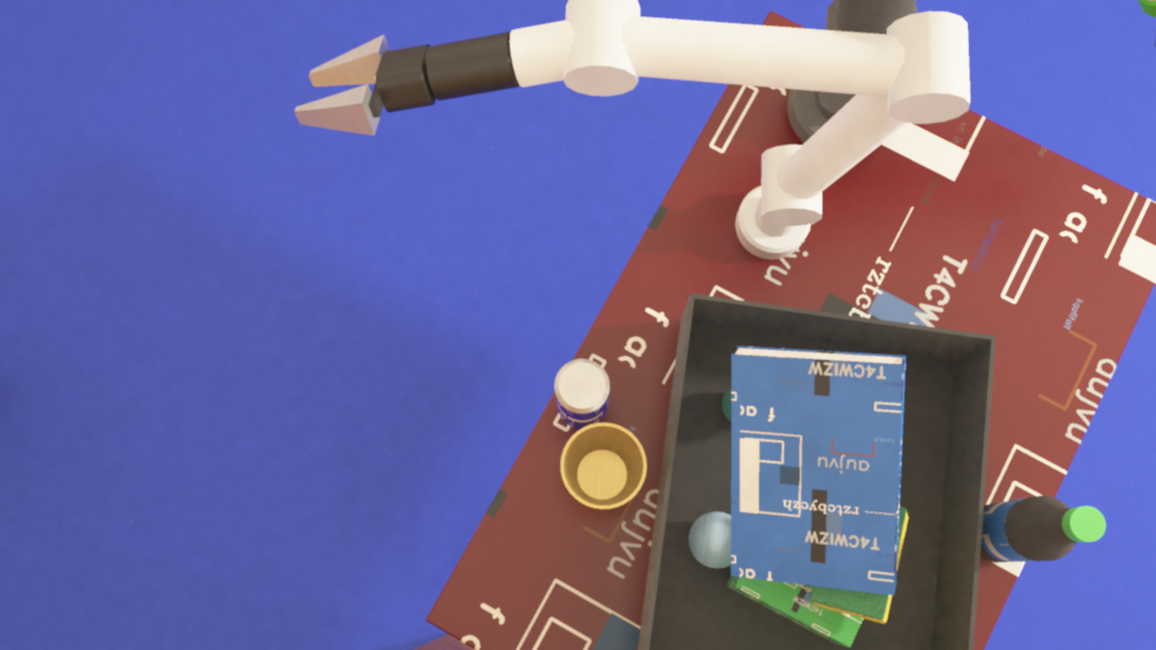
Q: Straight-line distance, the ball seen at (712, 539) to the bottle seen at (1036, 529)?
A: 301 mm
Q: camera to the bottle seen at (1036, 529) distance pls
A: 1048 mm
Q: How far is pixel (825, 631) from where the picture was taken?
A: 1118 mm
